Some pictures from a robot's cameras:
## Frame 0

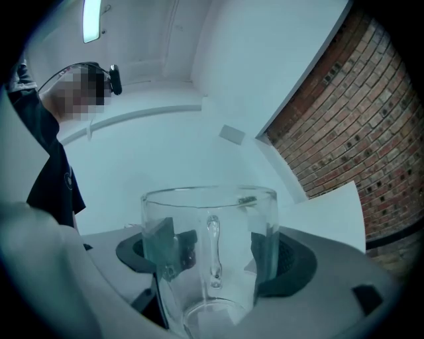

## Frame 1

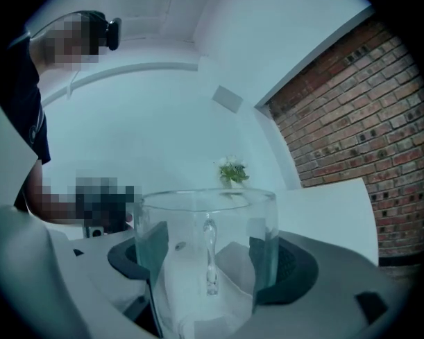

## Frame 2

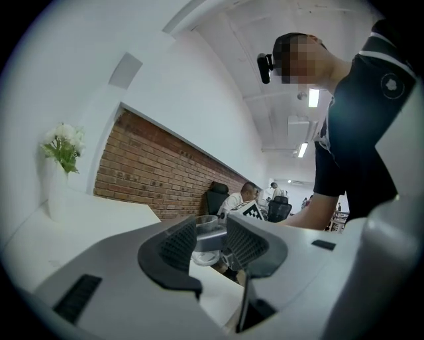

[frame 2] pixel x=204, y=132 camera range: 1147 mm
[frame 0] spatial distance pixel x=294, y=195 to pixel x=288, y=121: 590 mm
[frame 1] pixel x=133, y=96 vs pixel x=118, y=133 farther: pixel x=133, y=96
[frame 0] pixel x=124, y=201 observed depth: 435 mm
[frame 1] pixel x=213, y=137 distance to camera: 671 mm
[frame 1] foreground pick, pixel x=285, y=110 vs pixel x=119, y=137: pixel x=119, y=137
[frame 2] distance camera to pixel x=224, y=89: 1372 mm
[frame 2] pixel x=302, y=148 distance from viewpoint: 2573 mm
